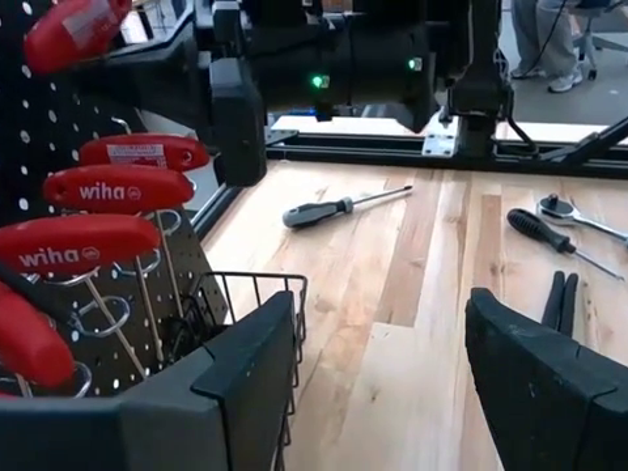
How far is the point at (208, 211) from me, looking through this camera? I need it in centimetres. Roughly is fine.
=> The depth is 66 cm.
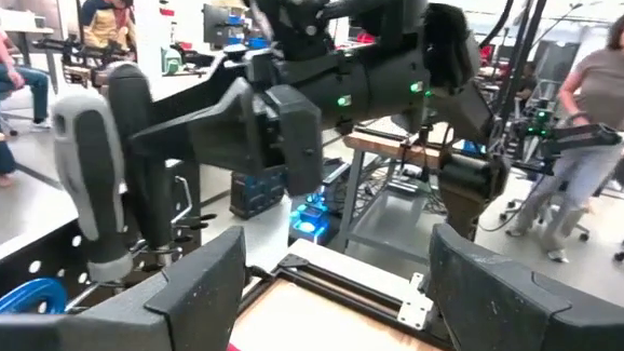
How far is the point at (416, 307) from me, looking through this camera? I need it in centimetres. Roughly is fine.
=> The depth is 75 cm.
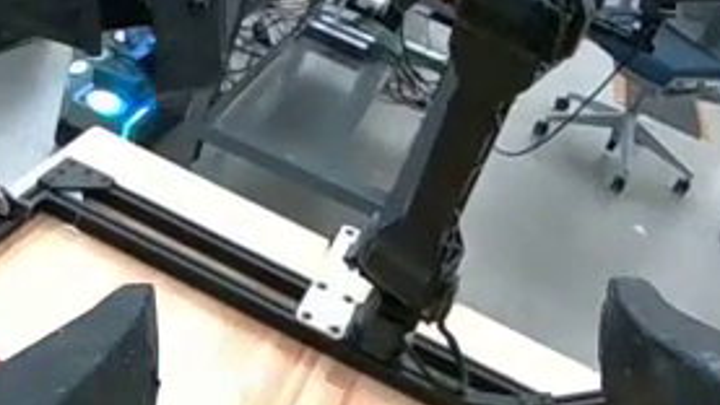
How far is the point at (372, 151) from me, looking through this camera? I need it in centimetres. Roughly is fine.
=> The depth is 263 cm.
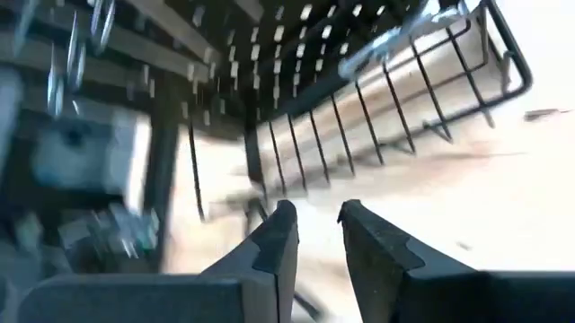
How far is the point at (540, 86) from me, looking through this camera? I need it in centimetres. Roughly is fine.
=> The depth is 20 cm.
